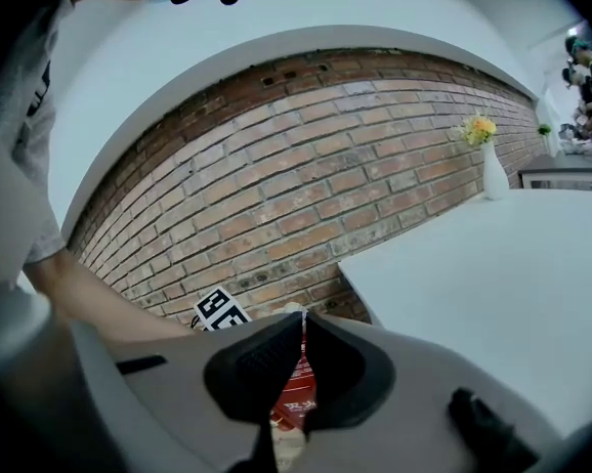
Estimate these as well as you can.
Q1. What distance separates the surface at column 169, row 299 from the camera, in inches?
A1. The camera is 19.9 in from the surface at column 169, row 299.

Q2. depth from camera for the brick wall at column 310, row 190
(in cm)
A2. Estimated at 43.5 cm.

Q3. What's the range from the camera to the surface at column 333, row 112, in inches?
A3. That's 15.6 in.

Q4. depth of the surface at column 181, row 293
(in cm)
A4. Somewhere near 49.6 cm.

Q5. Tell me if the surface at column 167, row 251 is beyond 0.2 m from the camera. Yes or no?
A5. Yes.

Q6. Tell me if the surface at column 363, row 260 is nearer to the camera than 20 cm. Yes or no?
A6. No.

